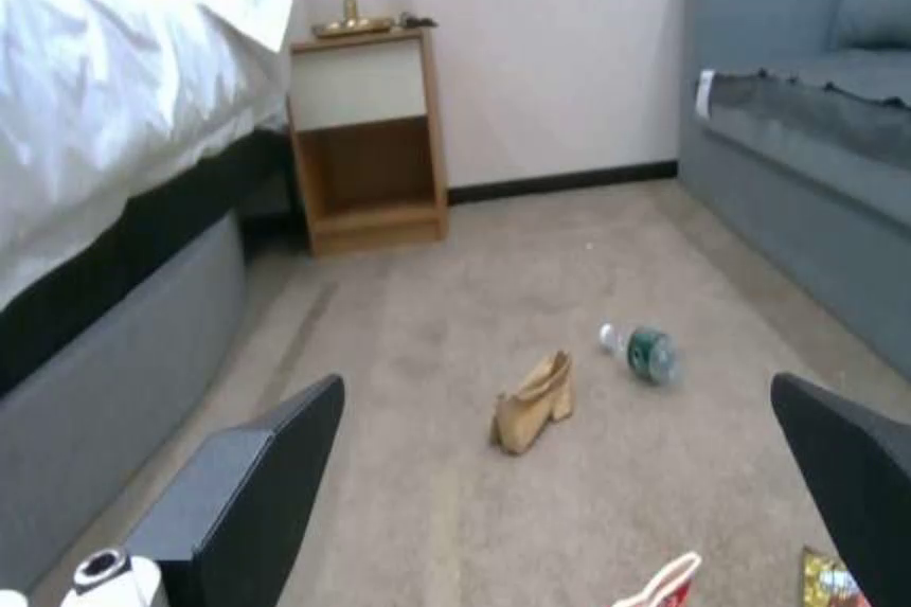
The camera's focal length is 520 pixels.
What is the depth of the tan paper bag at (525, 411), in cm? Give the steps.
True size ~ 16.0 cm
Endpoints: (491, 440), (571, 375)
Size in pixels = sqrt((571 - 491)**2 + (440 - 375)**2) = 103 px
Depth = focal length * true size / size in pixels = 520 * 16.0 / 103 = 80.8 cm
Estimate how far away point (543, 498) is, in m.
0.689
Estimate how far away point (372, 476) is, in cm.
75.6
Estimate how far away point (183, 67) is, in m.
0.933
